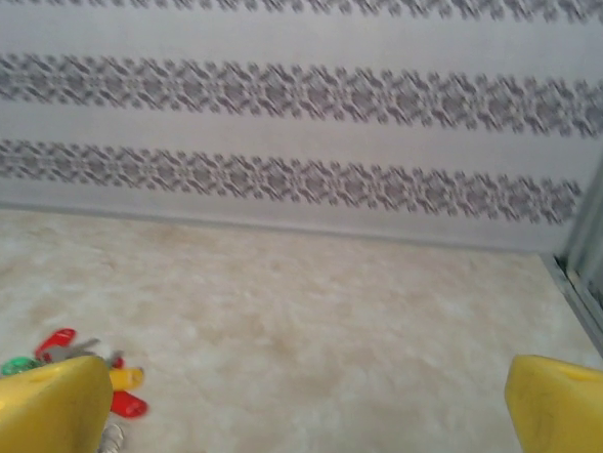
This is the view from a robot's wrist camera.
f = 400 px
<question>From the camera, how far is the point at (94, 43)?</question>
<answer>56 centimeters.</answer>
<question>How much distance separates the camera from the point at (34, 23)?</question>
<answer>56 centimeters.</answer>
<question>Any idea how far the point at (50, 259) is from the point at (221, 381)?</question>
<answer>33 centimeters.</answer>
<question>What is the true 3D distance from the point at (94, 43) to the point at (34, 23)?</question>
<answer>9 centimeters.</answer>
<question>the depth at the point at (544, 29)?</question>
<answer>47 centimeters.</answer>
